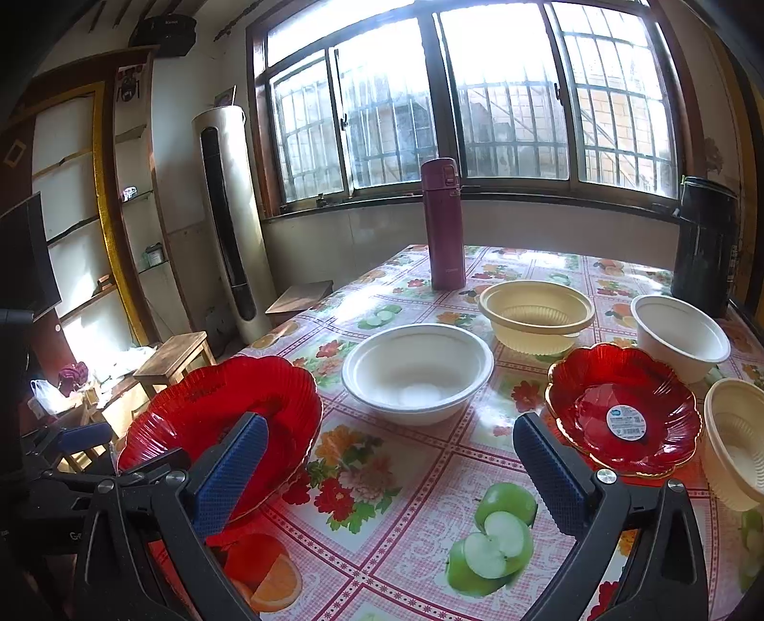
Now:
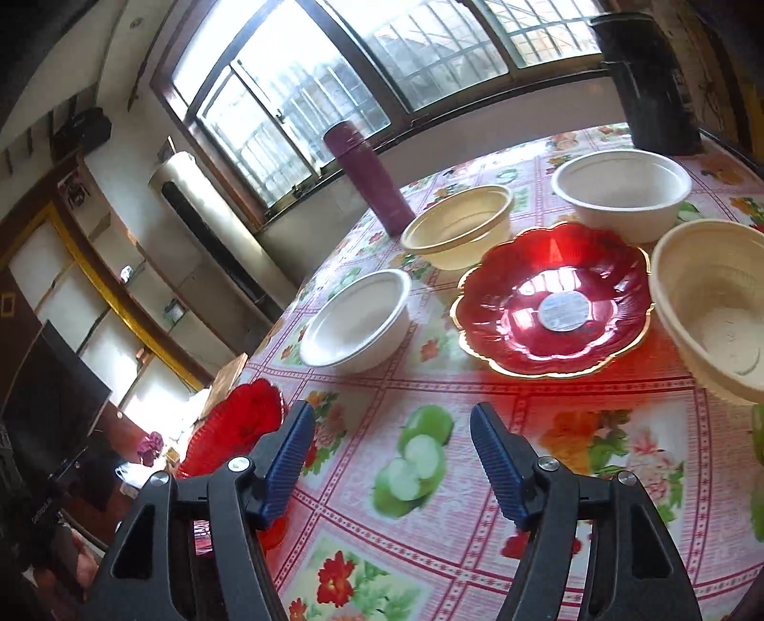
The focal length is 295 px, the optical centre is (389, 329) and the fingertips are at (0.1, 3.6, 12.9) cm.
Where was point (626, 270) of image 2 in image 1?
[680, 402]
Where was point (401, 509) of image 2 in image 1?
[485, 587]
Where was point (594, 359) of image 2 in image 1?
[651, 467]
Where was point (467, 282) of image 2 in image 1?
[554, 372]
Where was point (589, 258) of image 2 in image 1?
[651, 384]
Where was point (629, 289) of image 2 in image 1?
[678, 418]
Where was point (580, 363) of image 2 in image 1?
[641, 468]
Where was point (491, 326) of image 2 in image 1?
[571, 419]
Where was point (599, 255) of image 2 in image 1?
[658, 384]
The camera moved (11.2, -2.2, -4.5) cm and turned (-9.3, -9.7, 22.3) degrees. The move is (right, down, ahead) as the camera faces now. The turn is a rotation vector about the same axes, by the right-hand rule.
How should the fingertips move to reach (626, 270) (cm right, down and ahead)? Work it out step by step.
Same point in image 1: (680, 402)
Lens distortion: too large to triangulate
Depth ~ 15.9 cm
Right of the camera ~ 17.2 cm
Down from the camera ~ -4.3 cm
From the fingertips = (right, down, depth) - fingertips = (17.2, -4.3, 15.9) - (0.1, 3.6, 12.9) = (17.1, -7.9, 3.0) cm
Between the fingers? no
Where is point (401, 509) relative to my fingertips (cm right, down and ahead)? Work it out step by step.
Same point in image 1: (485, 587)
Lens distortion: too large to triangulate
Depth ~ 16.0 cm
Right of the camera ~ 0.7 cm
Down from the camera ~ 11.3 cm
From the fingertips = (right, down, depth) - fingertips = (0.7, 11.3, 16.0) - (0.1, 3.6, 12.9) = (0.6, 7.7, 3.1) cm
Between the fingers? no
